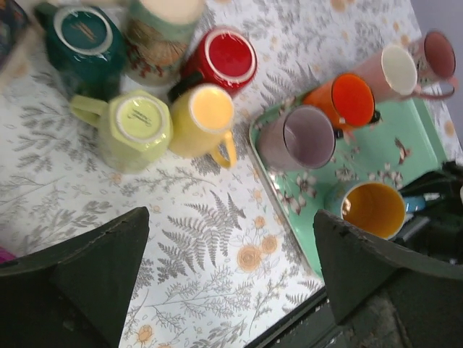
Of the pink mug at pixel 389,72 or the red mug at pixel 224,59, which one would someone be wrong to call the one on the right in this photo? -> the red mug
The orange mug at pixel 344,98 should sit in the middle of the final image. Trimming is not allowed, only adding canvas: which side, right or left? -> right
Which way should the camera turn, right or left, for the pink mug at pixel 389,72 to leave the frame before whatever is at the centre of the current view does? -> left
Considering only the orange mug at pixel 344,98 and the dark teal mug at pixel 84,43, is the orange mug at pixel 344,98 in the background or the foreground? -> the background
